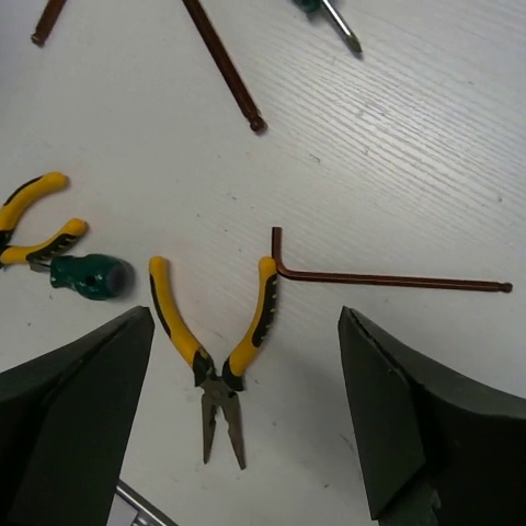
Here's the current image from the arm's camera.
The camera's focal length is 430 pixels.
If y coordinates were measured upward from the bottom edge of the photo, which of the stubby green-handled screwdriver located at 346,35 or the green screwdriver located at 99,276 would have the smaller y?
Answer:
the green screwdriver
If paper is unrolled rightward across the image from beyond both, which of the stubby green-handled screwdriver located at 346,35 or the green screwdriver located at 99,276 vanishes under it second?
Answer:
the stubby green-handled screwdriver
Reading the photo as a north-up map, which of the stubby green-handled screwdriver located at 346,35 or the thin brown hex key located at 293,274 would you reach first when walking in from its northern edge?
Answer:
the stubby green-handled screwdriver
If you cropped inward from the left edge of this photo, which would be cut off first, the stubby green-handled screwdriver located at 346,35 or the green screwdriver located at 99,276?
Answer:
the green screwdriver
